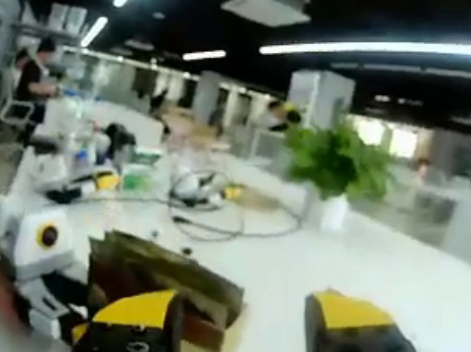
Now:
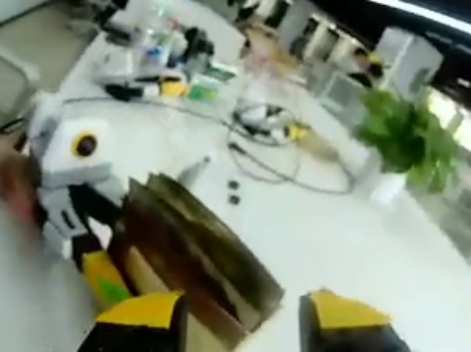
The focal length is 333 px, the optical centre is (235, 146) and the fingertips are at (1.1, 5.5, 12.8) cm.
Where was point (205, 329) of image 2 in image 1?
[190, 342]
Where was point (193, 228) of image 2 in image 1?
[155, 263]
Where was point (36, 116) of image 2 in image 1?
[0, 216]
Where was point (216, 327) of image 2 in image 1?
[199, 339]
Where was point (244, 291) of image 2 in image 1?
[211, 293]
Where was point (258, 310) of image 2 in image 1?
[226, 304]
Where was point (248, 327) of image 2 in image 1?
[222, 324]
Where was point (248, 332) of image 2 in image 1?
[224, 329]
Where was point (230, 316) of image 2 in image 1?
[207, 323]
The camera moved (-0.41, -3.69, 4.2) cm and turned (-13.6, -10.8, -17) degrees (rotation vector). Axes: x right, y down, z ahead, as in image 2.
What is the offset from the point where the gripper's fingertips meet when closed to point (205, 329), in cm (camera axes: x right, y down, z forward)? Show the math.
Same point in image 1: (190, 342)
Lens distortion: large, but it mostly cancels out here
With the camera's turn undone = (190, 342) rotated by (13.6, 10.8, 17) degrees = (216, 235)
Shift in y = 235 - 329 = -94 px
Pixels from centre = 235 - 146 = 89 px
Depth = (focal length × move down - pixels from centre × move ahead) / shift = (333 × (-3.69) - 89 × 4.2) / (-94) = (-1228.77 - 373.8) / (-94) = -1602.57 / (-94) = 17.0 cm
Right of the camera ≈ -1.7 cm
Down from the camera ≈ 10.5 cm
Offset = (right, down, depth) - fingertips = (-1.7, 10.5, 17.0) - (1.1, 5.5, 12.8) = (-2.8, 5.0, 4.2) cm
If I closed now, would that point be between the fingertips? no
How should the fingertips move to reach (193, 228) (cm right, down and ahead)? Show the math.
Same point in image 1: (155, 263)
Lens distortion: small
With the camera's turn undone = (155, 263) rotated by (13.6, 10.8, 17) degrees = (204, 161)
Shift in y = 161 - 228 = -67 px
Pixels from centre = 161 - 146 = 15 px
Depth = (focal length × move down - pixels from centre × move ahead) / shift = (333 × (-3.69) - 15 × 4.2) / (-67) = (-1228.77 - 63) / (-67) = -1291.77 / (-67) = 19.3 cm
Right of the camera ≈ -2.5 cm
Down from the camera ≈ 4.9 cm
Offset = (right, down, depth) - fingertips = (-2.5, 4.9, 19.3) - (1.1, 5.5, 12.8) = (-3.6, -0.6, 6.5) cm
If I closed now, would that point be between the fingertips? no
